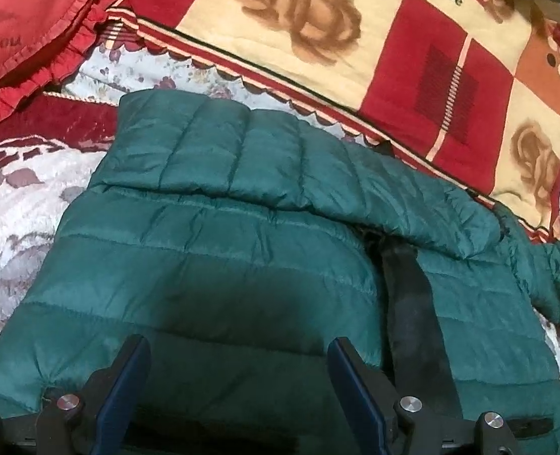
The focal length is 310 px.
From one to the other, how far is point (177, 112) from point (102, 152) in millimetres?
93

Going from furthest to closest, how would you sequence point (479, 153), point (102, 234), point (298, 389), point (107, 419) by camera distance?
point (479, 153), point (102, 234), point (298, 389), point (107, 419)

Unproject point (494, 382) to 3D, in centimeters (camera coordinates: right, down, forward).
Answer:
(15.8, 10.0, 16.2)

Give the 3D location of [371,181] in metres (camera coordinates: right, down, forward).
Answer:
(0.080, -0.041, 0.262)

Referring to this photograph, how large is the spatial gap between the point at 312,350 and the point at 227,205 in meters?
0.109

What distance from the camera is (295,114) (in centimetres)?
41.0

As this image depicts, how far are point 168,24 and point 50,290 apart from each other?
1.252 ft

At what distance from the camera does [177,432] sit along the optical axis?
0.327 feet

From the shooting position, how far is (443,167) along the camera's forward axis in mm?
450

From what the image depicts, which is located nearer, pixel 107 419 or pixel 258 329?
pixel 107 419

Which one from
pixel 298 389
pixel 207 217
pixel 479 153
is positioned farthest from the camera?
pixel 479 153

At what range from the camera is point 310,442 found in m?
0.108

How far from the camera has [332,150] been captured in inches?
10.96

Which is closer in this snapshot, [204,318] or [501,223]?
[204,318]

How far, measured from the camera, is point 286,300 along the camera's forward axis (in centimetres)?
15.9

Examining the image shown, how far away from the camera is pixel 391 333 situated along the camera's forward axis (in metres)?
0.159

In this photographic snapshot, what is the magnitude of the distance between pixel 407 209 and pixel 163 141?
0.680 ft

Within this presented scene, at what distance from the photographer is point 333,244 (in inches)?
8.13

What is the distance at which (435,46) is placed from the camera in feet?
1.327

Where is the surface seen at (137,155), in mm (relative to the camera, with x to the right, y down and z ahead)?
(-99, -54, 203)

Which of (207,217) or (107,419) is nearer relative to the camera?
(107,419)

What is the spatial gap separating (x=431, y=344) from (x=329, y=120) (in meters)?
0.331

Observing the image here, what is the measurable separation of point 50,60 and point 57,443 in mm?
480
